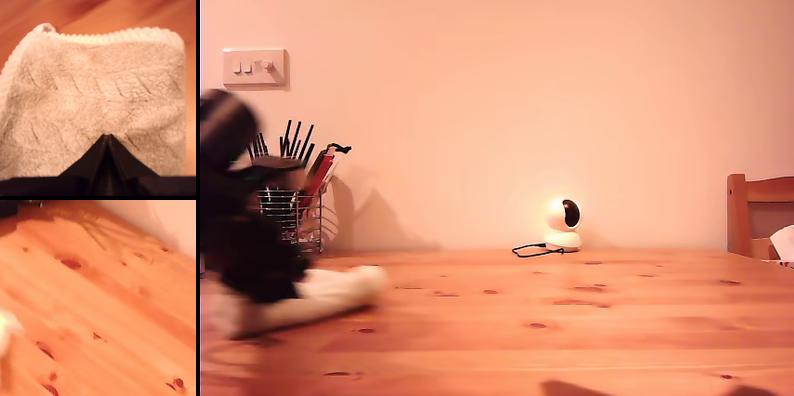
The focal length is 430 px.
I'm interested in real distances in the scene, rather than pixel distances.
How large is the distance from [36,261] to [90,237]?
147 mm

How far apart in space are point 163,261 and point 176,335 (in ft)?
0.70

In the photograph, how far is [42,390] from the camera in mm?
600

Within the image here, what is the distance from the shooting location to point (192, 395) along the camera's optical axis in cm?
64.0

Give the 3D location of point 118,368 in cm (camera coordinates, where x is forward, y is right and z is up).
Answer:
(65.7, 3.2, -10.9)

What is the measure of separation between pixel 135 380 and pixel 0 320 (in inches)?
8.87

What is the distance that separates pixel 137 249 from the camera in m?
0.92

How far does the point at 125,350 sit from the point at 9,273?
25.6 centimetres

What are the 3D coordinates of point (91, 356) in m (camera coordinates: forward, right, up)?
(0.666, -0.009, -0.091)

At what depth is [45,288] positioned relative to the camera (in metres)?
0.77

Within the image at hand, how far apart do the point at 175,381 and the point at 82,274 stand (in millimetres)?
279

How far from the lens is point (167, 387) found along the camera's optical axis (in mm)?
645

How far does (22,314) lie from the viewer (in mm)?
708

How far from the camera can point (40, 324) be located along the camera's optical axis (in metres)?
0.70

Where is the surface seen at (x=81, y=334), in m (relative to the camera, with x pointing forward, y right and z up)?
(0.698, -0.027, -0.059)

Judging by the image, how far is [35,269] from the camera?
806 millimetres

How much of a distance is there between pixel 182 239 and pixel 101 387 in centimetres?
44.2

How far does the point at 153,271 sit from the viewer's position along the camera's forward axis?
0.86 m
